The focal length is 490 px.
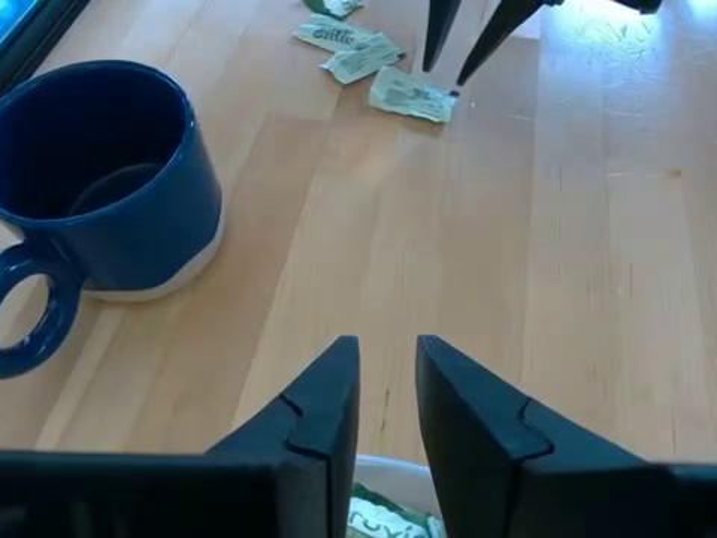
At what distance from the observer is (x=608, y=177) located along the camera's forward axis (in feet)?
1.094

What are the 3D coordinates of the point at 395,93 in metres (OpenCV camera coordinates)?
(0.026, -0.131, 0.364)

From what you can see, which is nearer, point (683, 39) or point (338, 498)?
point (338, 498)

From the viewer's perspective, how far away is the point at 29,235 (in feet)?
0.679

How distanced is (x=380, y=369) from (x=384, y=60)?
249 mm

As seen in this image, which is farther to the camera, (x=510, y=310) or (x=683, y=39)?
(x=683, y=39)

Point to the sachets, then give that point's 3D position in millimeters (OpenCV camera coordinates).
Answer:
(413, 96), at (40, -128, 363)

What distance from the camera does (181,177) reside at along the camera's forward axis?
0.228 m

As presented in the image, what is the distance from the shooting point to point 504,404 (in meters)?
0.073

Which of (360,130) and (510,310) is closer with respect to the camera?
(510,310)

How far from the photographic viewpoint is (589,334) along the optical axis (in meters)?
0.277

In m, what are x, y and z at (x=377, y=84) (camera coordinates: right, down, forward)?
(0.013, -0.139, 0.368)

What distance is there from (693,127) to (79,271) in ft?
1.350

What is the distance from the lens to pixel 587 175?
1.095ft

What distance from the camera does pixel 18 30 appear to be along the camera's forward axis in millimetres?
375

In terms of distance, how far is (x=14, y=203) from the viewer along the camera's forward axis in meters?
0.231

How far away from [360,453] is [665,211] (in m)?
0.247

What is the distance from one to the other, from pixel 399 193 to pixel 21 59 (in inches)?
12.74
